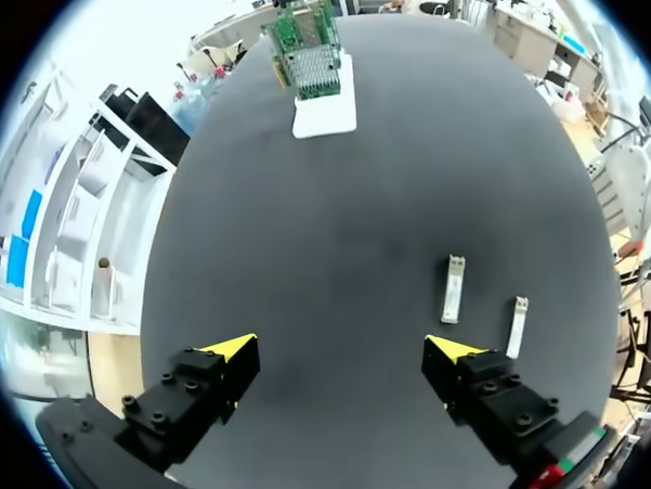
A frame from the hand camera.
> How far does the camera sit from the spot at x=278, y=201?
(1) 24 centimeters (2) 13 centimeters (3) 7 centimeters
(1)
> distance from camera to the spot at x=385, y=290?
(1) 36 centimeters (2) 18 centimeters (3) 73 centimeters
(2)
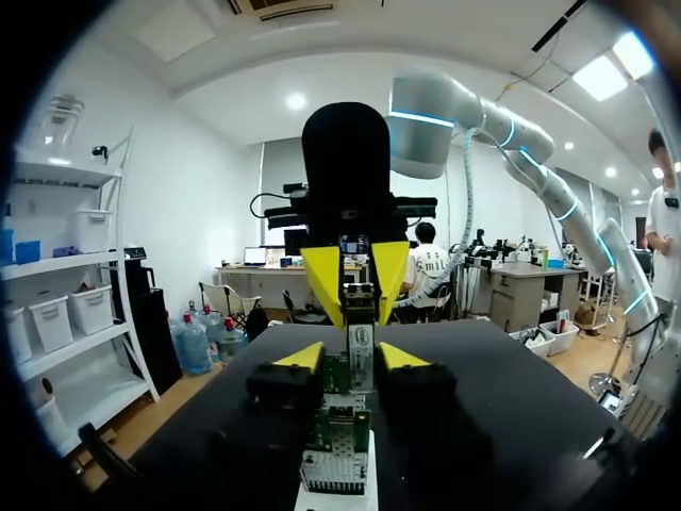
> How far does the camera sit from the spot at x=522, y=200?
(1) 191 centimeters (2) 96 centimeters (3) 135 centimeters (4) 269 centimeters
(4)
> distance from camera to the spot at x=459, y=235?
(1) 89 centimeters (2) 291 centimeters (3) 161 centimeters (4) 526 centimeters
(2)
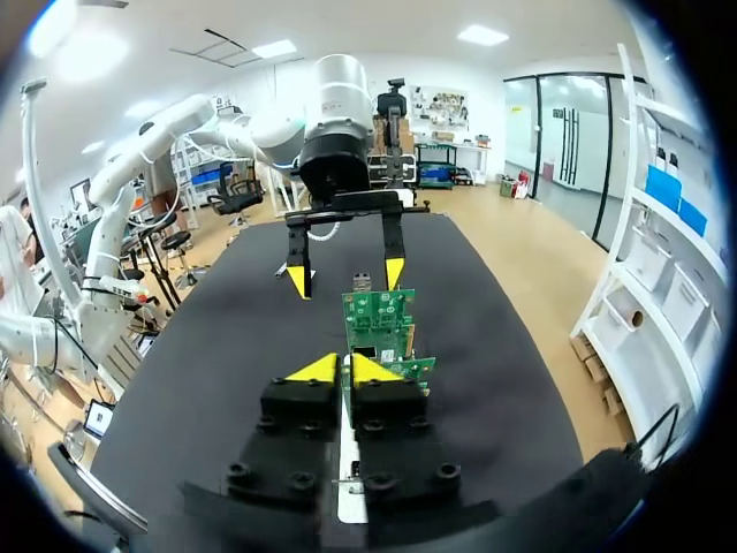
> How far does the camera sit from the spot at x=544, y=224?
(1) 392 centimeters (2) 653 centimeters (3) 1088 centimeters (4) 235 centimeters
(4)
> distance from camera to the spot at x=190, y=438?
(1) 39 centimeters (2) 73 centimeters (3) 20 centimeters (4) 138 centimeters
(3)
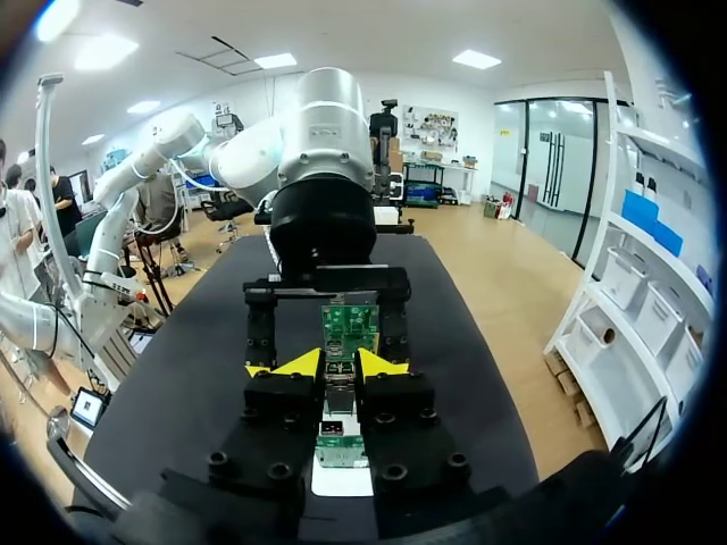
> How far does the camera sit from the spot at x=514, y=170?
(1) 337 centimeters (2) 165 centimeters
(1)
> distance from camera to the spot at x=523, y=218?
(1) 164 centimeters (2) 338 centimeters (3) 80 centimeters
(2)
